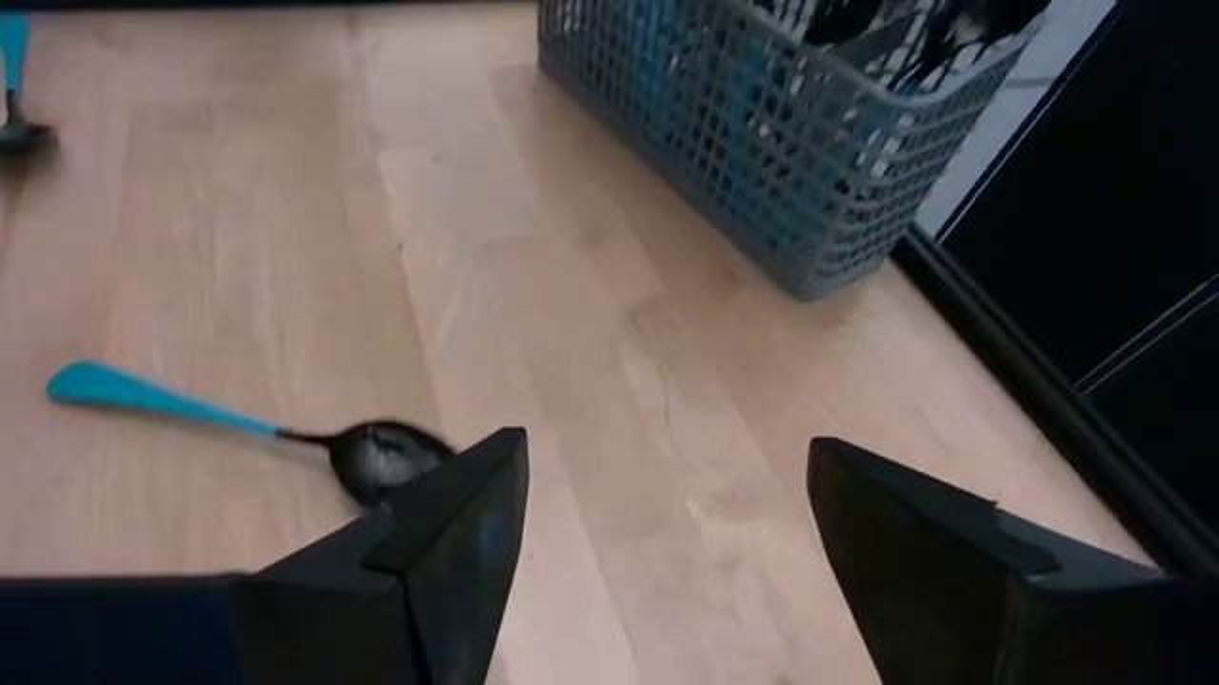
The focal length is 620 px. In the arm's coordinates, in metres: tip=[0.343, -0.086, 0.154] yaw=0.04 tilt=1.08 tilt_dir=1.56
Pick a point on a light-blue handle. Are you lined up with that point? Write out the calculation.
Light-blue handle: pixel (90, 383)
Where the gripper would land if it went straight down: (601, 674)
Error right in the image ≈ -0.225 m
Error up in the image ≈ 0.103 m
Image right, in the arm's axes = (cos(yaw), sin(yaw)) = (cos(0.04), sin(0.04)) = (0.999, 0.040)
Image up, in the arm's axes = (-sin(yaw), cos(yaw)) = (-0.040, 0.999)
Move = error right · image right + error up · image up = -0.225 · (0.999, 0.040) + 0.103 · (-0.040, 0.999) = (-0.229, 0.094) m
Goal = tip + move = (0.343, -0.086) + (-0.229, 0.094) = (0.114, 0.008) m
Length of the move = √((-0.229)² + 0.094²) = 0.248 m
Lined up (within 0.02 m)? 0.248 ≥ 0.02, so no
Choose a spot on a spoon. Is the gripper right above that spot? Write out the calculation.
Spoon: pixel (383, 450)
Where the gripper would land if it went straight down: (601, 674)
Error right in the image ≈ -0.094 m
Error up in the image ≈ 0.077 m
Image right, in the arm's axes = (cos(yaw), sin(yaw)) = (cos(0.04), sin(0.04)) = (0.999, 0.040)
Image up, in the arm's axes = (-sin(yaw), cos(yaw)) = (-0.040, 0.999)
Move = error right · image right + error up · image up = -0.094 · (0.999, 0.040) + 0.077 · (-0.040, 0.999) = (-0.097, 0.073) m
Goal = tip + move = (0.343, -0.086) + (-0.097, 0.073) = (0.246, -0.013) m
Length of the move = √((-0.097)² + 0.073²) = 0.121 m
Lined up (within 0.02 m)? 0.121 ≥ 0.02, so no
